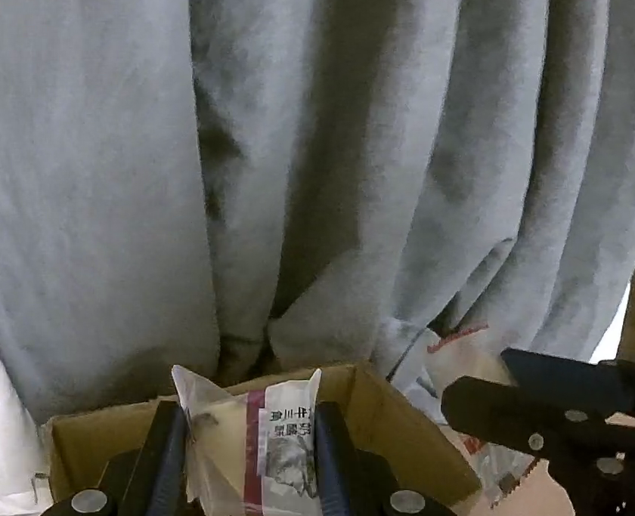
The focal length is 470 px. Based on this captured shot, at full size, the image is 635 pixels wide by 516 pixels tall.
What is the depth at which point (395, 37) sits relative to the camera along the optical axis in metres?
0.254

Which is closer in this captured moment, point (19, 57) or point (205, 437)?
point (205, 437)

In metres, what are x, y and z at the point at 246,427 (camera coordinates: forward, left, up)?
(0.110, 0.017, -0.042)

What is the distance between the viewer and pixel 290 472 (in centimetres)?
10.6

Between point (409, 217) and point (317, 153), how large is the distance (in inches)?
2.91

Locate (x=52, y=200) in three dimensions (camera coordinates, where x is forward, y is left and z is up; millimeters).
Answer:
(227, 145, 35)

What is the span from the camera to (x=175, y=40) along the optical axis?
20.1 cm

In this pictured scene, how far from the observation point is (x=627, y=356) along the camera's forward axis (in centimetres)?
55.4

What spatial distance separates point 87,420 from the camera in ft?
0.809

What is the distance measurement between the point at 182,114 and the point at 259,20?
0.224 ft

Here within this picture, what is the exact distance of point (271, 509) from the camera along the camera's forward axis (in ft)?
0.332

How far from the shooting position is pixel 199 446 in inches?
4.21

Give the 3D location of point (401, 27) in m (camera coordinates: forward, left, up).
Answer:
(0.251, -0.054, 0.137)

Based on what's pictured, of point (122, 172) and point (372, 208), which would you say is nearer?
point (122, 172)

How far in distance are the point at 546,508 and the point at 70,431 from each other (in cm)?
44.8

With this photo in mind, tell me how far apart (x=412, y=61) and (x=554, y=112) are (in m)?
0.201

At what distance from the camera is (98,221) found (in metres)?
0.235

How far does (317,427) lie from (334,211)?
213 mm

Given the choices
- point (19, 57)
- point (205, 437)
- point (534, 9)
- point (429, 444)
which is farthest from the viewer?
point (534, 9)

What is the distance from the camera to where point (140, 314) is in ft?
0.899

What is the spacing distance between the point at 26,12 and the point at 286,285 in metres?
0.261

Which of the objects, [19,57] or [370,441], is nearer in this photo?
[19,57]

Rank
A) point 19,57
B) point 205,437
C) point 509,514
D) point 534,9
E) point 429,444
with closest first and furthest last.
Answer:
point 205,437 → point 19,57 → point 429,444 → point 534,9 → point 509,514
